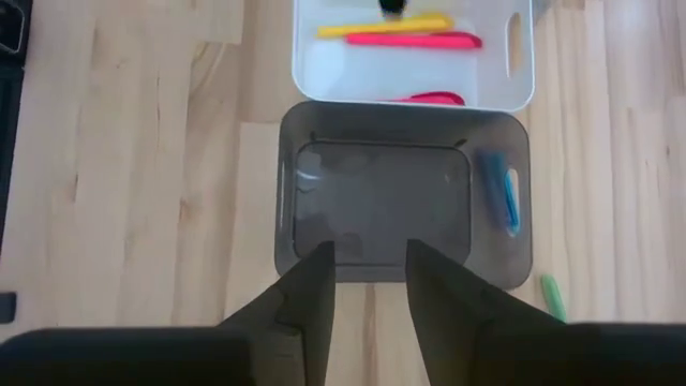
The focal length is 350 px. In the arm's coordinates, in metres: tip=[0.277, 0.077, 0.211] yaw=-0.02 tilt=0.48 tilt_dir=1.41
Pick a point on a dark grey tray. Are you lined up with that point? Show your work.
Dark grey tray: at (384, 182)
Where the gripper would land: (334, 242)
Error right in the image ≈ 0.049 m
Error up in the image ≈ 0.058 m
Image right, in the arm's axes = (cos(yaw), sin(yaw)) = (cos(-0.02), sin(-0.02)) = (1.000, -0.020)
Image up, in the arm's axes = (-sin(yaw), cos(yaw)) = (0.020, 1.000)
Move = error right × image right + error up × image up = 0.049 × (1.000, -0.020) + 0.058 × (0.020, 1.000) = (0.050, 0.057) m
New position = tip + move = (0.277, 0.077) + (0.050, 0.057) = (0.327, 0.134) m
Distance to move = √(0.050² + 0.057²) = 0.076 m
Lined up (within 0.02 m)? 0.076 ≥ 0.02, so no
